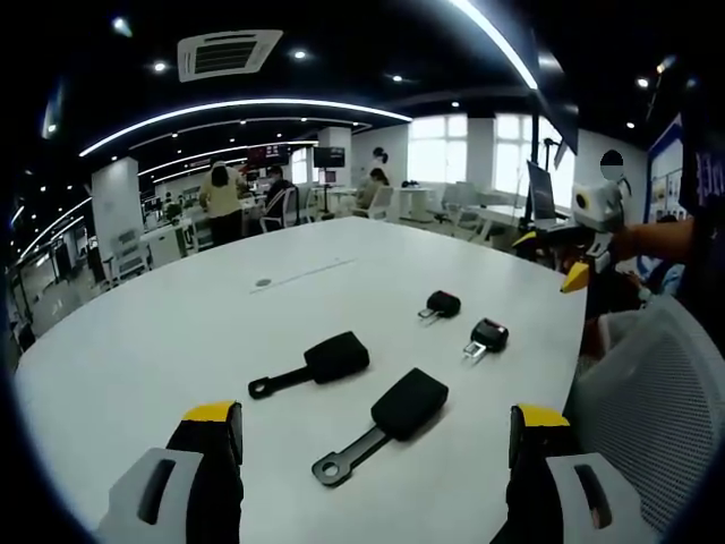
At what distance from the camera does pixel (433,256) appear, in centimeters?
67.2 cm.

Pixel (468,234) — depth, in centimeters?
247.0 cm.

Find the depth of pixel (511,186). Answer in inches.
135.3 in.

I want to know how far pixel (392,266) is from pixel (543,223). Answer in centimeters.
59.5 cm.

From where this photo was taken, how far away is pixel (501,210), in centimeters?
206.0 cm.

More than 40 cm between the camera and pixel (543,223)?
Yes.

